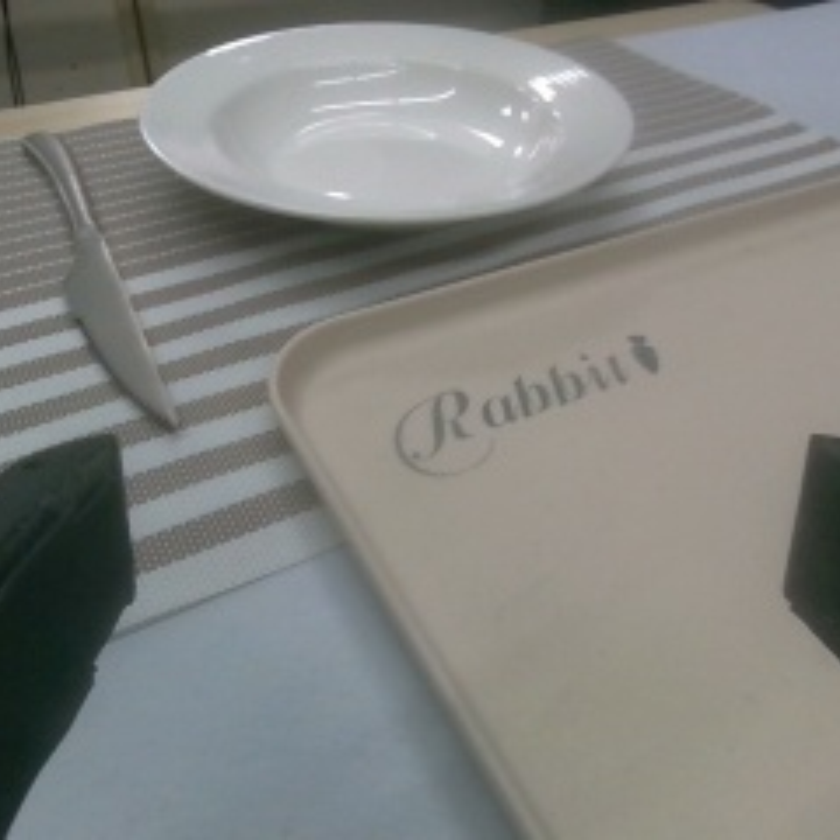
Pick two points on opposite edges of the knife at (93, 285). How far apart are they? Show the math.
Actual size ≈ 2.1 cm
Edges: (66, 297), (121, 274)
Size in the image = √((121 − 66)² + (297 − 274)²) = 60 px
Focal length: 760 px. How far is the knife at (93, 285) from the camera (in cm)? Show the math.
Depth = focal length × actual size ÷ size in the image = 760 × 2.1 ÷ 60 = 26.6 cm
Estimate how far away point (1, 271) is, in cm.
28.6
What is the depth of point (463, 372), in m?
0.244
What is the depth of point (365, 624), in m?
0.180
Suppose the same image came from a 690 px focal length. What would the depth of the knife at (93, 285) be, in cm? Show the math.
Depth = focal length × actual size ÷ size in the image = 690 × 2.1 ÷ 60 = 24.1 cm
